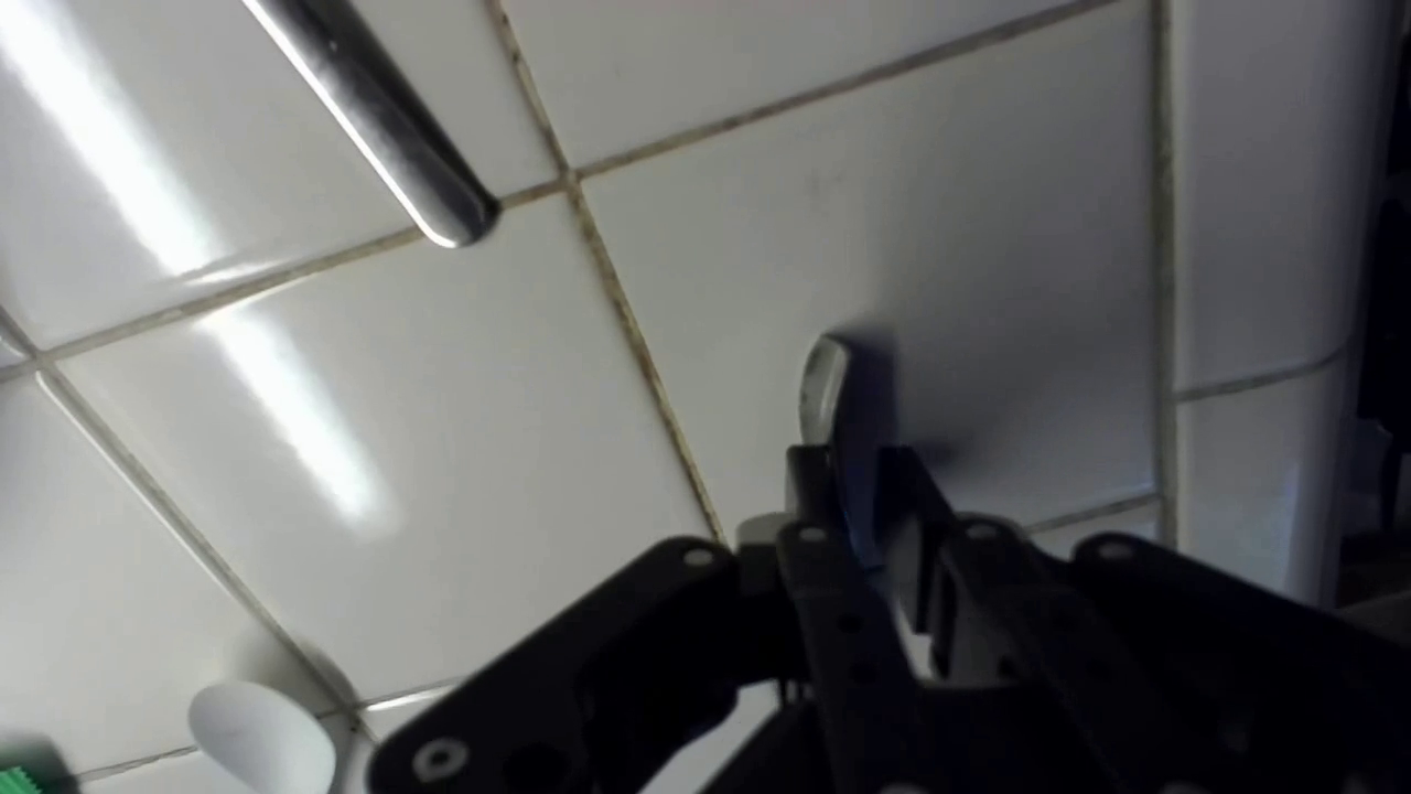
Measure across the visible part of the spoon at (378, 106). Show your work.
True size ≈ 1.4 cm
Edges: (346, 132), (409, 83)
Size in the image = √((409 − 346)² + (132 − 83)²) = 80 px
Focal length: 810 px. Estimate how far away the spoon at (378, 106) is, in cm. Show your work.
Depth = focal length × true size / size in the image = 810 × 1.4 / 80 = 14.2 cm
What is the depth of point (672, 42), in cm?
13.4
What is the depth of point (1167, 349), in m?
0.166
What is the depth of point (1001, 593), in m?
0.106
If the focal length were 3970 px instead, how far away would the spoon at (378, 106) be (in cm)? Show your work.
Depth = focal length × true size / size in the image = 3970 × 1.4 / 80 = 69.5 cm
